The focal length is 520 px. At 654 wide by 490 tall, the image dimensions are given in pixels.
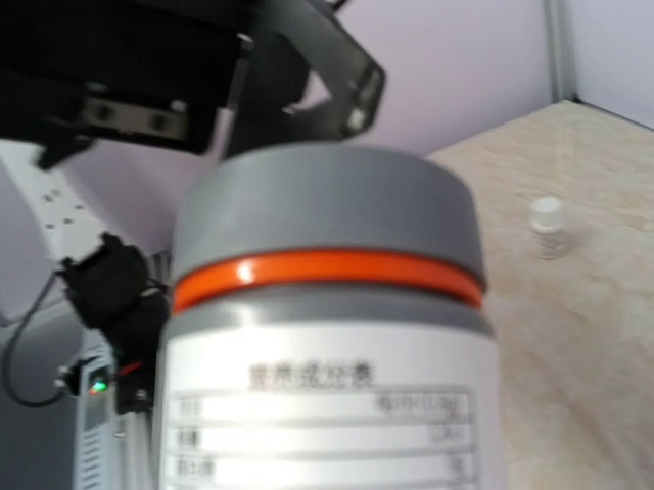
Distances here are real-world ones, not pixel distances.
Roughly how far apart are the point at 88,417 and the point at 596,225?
599mm

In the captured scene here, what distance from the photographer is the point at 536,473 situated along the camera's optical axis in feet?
1.126

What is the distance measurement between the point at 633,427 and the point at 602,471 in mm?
46

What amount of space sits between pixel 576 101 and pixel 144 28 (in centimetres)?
91.4

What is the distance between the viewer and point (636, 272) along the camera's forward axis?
472 mm

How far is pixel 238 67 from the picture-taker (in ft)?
0.565

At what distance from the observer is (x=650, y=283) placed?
455 millimetres

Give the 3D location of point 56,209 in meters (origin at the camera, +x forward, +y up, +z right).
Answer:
(0.462, 0.034, -0.251)

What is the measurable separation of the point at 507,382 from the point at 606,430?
9.2cm

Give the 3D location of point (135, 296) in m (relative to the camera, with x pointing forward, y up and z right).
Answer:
(0.527, -0.054, -0.195)

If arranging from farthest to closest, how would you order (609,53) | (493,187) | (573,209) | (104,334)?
(609,53) > (493,187) > (573,209) > (104,334)

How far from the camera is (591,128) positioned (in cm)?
73.2

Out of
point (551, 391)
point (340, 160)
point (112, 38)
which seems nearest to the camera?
point (340, 160)

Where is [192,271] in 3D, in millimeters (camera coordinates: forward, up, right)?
(66, -3, -17)

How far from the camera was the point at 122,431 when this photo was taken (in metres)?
0.487

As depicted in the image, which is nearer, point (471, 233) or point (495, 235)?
point (471, 233)

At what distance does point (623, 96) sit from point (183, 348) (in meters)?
0.897

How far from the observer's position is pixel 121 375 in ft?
1.775

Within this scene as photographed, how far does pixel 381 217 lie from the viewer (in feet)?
0.205

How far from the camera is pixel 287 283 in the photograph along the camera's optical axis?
61 millimetres

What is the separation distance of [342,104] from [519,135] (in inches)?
28.94

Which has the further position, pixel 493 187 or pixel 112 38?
pixel 493 187

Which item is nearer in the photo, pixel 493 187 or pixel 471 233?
pixel 471 233
